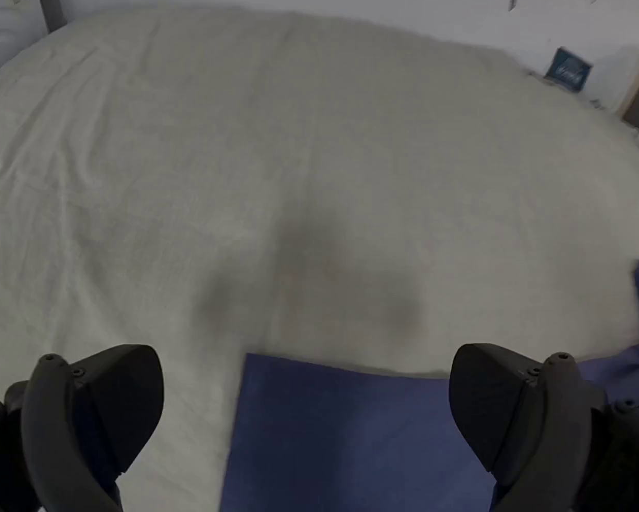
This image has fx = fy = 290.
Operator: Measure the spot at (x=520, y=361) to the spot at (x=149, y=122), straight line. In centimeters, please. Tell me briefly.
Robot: Straight-line distance, the spot at (x=520, y=361) to the spot at (x=149, y=122): 37.5 cm.
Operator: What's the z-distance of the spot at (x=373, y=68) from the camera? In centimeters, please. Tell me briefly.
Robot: The camera sees the spot at (x=373, y=68) at a depth of 40.3 cm.
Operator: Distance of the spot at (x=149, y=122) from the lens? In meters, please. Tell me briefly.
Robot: The depth of the spot at (x=149, y=122) is 0.275 m.
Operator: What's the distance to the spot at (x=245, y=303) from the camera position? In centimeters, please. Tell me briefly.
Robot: In this image, the depth of the spot at (x=245, y=303) is roughly 20.1 cm.
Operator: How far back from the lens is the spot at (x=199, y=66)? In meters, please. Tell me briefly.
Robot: The distance from the camera to the spot at (x=199, y=66) is 0.350 m.
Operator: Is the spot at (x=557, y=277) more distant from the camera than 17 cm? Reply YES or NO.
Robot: YES
